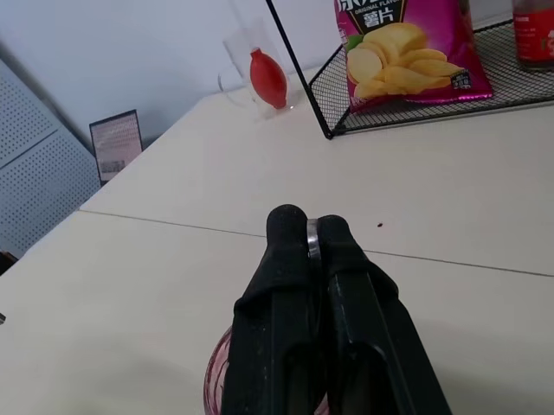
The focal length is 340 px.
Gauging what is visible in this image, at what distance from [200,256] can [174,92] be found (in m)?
0.689

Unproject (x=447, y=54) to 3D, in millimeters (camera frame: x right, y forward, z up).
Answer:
(148, 290, 131)

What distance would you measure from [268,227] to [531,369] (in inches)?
5.60

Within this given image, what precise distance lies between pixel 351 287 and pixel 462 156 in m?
0.251

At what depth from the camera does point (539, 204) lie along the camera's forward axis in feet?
0.680

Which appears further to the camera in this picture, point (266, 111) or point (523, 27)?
point (266, 111)

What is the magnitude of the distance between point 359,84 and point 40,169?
133.0 cm

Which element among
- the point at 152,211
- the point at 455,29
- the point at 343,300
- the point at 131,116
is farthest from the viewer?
the point at 131,116

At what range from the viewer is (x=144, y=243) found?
1.340ft

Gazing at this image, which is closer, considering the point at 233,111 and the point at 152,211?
the point at 152,211

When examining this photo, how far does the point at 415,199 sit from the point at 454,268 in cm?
7.1

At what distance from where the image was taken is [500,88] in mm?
308

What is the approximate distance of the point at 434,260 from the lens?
0.211m

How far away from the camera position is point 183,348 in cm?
24.9

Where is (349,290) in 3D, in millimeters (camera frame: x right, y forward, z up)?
(15, 66, -16)

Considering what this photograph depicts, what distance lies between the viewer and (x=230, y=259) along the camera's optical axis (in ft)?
1.005

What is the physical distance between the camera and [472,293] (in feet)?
0.607

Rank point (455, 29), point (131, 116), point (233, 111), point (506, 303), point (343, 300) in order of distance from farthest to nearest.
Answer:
point (131, 116) → point (233, 111) → point (455, 29) → point (506, 303) → point (343, 300)

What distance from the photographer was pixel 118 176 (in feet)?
2.230

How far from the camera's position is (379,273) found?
0.072 m

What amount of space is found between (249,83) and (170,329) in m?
0.375

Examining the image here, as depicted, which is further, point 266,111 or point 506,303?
point 266,111

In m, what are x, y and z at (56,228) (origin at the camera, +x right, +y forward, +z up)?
(-0.396, 0.617, -0.040)
